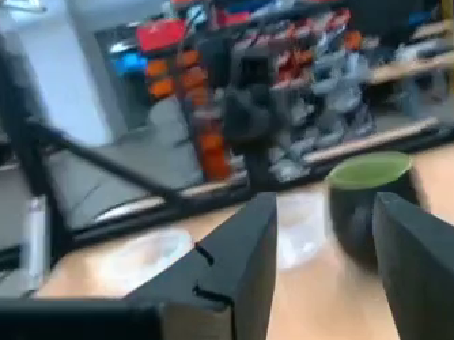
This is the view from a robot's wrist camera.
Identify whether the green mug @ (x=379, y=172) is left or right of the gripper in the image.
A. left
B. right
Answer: B.
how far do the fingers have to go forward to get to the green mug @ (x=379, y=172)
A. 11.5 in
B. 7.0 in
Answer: A.
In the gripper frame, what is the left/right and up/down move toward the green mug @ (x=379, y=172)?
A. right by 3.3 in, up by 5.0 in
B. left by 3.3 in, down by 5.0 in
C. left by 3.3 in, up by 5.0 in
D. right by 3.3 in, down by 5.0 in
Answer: D.
